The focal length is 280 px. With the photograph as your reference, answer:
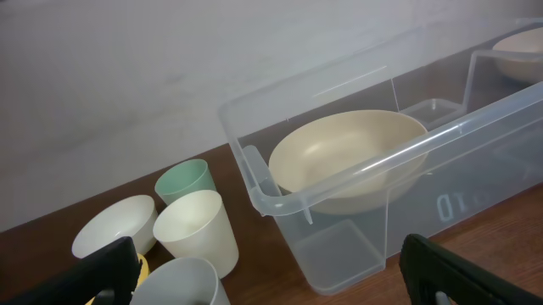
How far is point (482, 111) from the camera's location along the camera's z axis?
0.20m

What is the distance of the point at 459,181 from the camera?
0.24m

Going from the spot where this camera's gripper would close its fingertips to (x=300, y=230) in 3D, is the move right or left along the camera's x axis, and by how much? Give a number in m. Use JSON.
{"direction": "right", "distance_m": 0.022}

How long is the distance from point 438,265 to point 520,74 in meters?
0.40

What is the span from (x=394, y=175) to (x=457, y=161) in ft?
0.22

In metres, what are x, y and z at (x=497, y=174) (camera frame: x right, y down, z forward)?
(0.215, 0.020, 0.260)

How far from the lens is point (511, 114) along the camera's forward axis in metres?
0.22

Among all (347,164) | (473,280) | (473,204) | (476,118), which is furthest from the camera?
(347,164)

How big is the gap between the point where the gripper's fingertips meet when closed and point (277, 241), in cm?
25.2

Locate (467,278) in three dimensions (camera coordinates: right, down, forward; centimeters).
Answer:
(4.7, 3.0, 6.5)

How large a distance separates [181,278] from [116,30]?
18.44 inches

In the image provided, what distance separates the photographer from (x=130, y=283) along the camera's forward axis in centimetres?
9.0

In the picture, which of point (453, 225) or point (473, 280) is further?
point (453, 225)

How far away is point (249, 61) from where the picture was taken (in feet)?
1.88

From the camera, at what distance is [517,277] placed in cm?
22.6

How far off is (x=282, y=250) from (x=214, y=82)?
0.39 meters

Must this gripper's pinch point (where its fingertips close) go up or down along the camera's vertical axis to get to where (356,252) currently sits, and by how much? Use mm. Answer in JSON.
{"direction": "down", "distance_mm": 55}

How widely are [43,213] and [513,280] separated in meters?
0.79

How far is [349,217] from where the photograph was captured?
21.8cm

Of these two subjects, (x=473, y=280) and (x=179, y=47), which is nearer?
(x=473, y=280)

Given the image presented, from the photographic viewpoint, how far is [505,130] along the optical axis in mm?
229

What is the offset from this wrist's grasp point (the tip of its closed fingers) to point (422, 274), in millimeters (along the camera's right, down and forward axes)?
(47, 3, -12)

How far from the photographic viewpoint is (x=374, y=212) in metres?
0.22

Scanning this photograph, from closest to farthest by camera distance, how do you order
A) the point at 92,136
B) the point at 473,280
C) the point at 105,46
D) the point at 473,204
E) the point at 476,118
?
the point at 473,280 → the point at 476,118 → the point at 473,204 → the point at 105,46 → the point at 92,136

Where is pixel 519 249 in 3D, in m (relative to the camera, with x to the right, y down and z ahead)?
(0.221, 0.086, 0.244)

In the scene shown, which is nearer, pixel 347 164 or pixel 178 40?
pixel 347 164

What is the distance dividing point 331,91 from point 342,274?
27.5 centimetres
